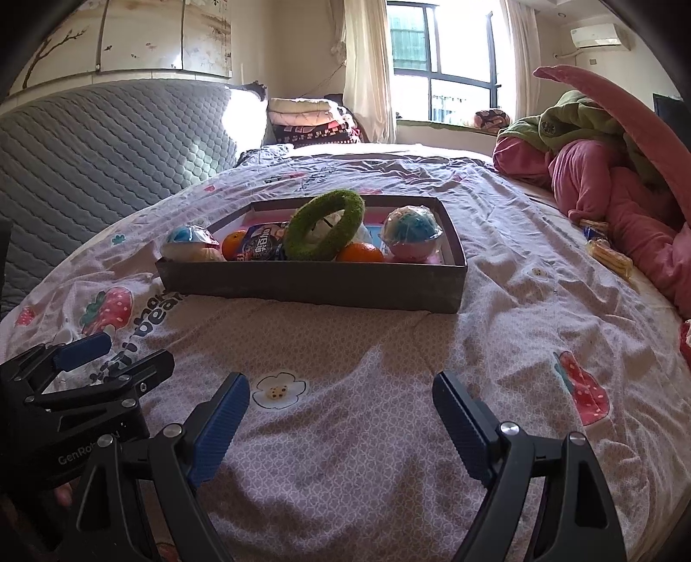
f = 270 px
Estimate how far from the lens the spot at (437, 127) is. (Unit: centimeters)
223.5 centimeters
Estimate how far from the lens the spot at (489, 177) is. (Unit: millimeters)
570 millimeters
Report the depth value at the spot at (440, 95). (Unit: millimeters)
2486 millimeters
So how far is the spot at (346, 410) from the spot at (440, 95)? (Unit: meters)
3.825 meters
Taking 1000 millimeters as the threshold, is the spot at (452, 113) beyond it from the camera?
Yes
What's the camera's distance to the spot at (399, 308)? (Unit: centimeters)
19.7 centimeters
